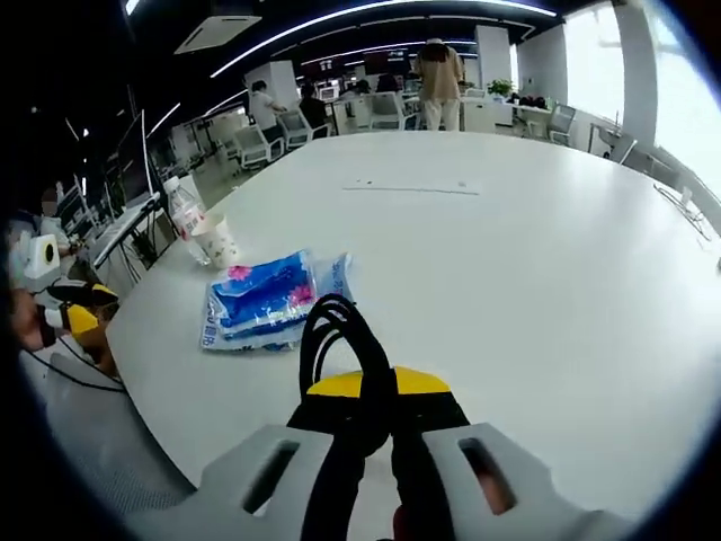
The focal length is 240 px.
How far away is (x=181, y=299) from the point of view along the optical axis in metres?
0.309

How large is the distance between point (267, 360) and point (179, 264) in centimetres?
37.2

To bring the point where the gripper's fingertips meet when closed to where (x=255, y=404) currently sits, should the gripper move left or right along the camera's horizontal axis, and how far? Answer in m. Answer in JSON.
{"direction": "left", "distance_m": 0.122}

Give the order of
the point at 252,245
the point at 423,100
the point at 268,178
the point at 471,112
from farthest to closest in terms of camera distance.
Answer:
the point at 471,112, the point at 423,100, the point at 268,178, the point at 252,245

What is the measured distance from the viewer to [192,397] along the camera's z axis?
18.0 centimetres

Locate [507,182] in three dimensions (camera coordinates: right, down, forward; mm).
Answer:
(291, -174, 432)

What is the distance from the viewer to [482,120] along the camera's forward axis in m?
2.294

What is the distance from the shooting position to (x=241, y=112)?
146.49 inches

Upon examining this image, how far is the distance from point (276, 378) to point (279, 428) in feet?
0.559

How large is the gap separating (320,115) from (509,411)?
10.693ft

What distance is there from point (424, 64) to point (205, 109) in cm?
470.1

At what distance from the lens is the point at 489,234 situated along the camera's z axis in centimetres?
31.1

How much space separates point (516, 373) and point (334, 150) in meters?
0.851

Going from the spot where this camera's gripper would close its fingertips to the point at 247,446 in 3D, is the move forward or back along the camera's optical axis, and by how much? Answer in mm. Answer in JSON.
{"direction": "back", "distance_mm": 82}

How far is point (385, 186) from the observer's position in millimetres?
474

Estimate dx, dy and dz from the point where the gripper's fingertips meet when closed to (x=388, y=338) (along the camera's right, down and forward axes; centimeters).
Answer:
(0.4, 1.7, 9.2)

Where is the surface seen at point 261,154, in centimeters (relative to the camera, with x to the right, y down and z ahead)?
(-143.5, -141.8, 265.7)

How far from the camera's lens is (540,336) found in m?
0.185

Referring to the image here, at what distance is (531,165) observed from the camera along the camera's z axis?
1.652 ft

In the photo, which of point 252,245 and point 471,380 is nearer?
point 471,380

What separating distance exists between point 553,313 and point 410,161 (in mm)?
501

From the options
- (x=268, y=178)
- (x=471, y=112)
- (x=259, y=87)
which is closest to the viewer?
(x=268, y=178)

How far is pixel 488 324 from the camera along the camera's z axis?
8.31 inches

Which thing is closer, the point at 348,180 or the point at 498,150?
the point at 348,180

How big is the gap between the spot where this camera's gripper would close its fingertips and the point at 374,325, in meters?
0.107

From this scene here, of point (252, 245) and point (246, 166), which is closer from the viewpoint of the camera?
point (252, 245)

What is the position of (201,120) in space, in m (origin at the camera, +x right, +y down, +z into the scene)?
(-3.751, -3.152, 3.514)
